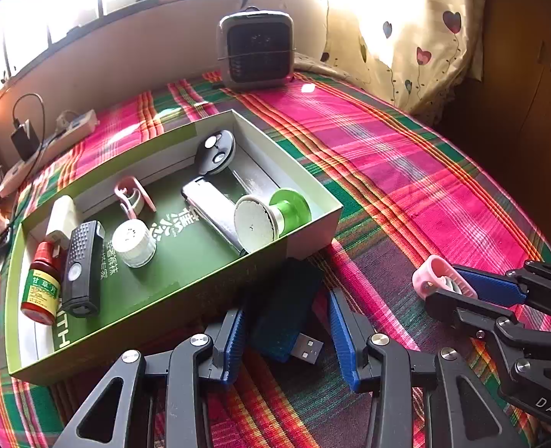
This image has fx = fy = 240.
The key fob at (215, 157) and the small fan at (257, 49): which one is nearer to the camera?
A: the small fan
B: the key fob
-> B: the key fob
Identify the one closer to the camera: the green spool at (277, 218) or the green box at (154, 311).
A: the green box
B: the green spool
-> A: the green box
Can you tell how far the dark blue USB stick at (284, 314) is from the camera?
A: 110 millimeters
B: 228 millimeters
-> A: 110 millimeters
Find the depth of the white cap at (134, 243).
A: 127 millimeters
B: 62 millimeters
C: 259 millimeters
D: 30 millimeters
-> A: 127 millimeters
